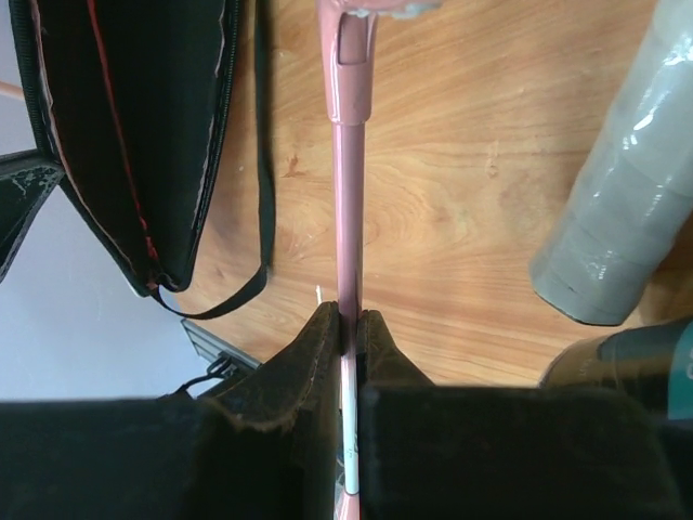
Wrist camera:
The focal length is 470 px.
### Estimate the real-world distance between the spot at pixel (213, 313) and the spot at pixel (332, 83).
53.8 centimetres

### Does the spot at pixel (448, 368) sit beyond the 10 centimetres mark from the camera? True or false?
true

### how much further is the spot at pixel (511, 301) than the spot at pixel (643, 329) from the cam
7.1 centimetres

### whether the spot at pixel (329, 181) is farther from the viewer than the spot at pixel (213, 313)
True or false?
false

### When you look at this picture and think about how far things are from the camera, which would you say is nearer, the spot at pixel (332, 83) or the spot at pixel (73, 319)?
the spot at pixel (332, 83)

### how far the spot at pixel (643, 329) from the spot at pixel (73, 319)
82.4 centimetres

